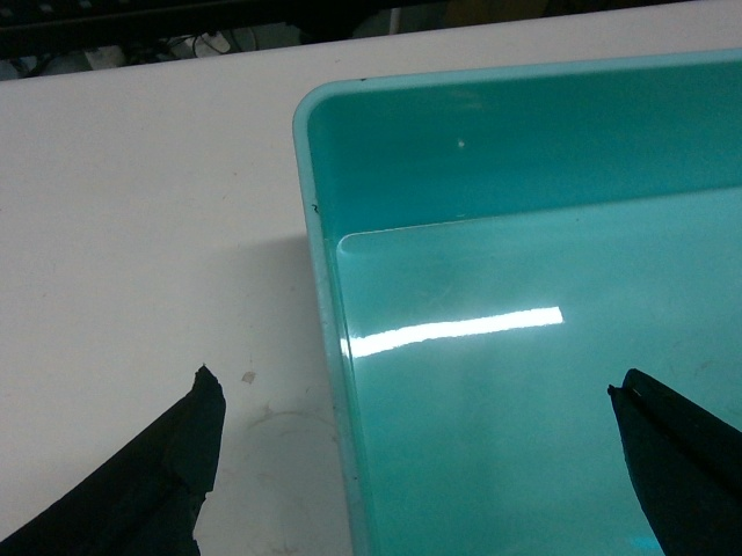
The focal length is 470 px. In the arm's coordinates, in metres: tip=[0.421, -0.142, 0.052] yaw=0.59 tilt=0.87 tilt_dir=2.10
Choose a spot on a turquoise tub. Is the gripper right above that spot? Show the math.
Turquoise tub: pixel (524, 228)
Where the gripper would land: (386, 425)
Offset right in the image: about 0.072 m
Offset up in the image: about 0.095 m
Image right, in the arm's axes = (cos(yaw), sin(yaw)) = (cos(0.59), sin(0.59)) = (0.831, 0.556)
Image up, in the arm's axes = (-sin(yaw), cos(yaw)) = (-0.556, 0.831)
Move = offset right * image right + offset up * image up = 0.072 * (0.831, 0.556) + 0.095 * (-0.556, 0.831) = (0.007, 0.119) m
Goal = tip + move = (0.421, -0.142) + (0.007, 0.119) = (0.428, -0.023) m
Distance to move = sqrt(0.007^2 + 0.119^2) = 0.119 m
Lined up (within 0.02 m)? 0.119 >= 0.02, so no
